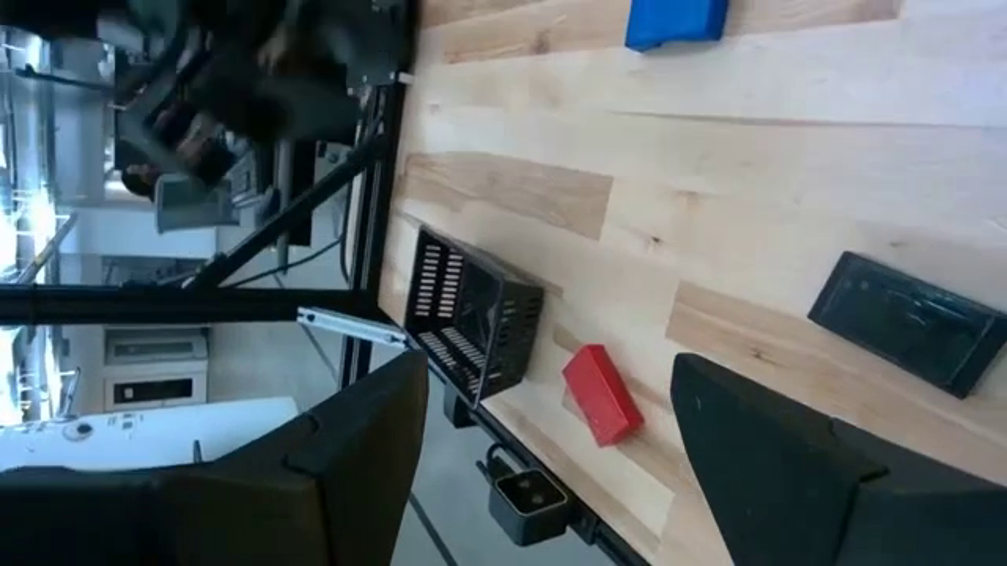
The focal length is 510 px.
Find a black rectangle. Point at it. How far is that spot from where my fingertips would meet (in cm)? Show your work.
Where the fingertips would meet: at (553, 373), depth: about 10.9 cm
Black rectangle: at (911, 321), depth: about 20.1 cm
Ahead = object depth - fingertip depth = 20.1 - 10.9 = 9.2 cm
Right of the fingertips: about 15.2 cm
Down from the fingertips: about -0.5 cm
Straight-line distance = sqrt(ahead^2 + right^2 + down^2) = sqrt(9.2^2 + 15.2^2 + (-0.5)^2) = 17.8 cm
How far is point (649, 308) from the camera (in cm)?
33.1
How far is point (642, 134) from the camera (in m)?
0.34
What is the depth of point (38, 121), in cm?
343.4
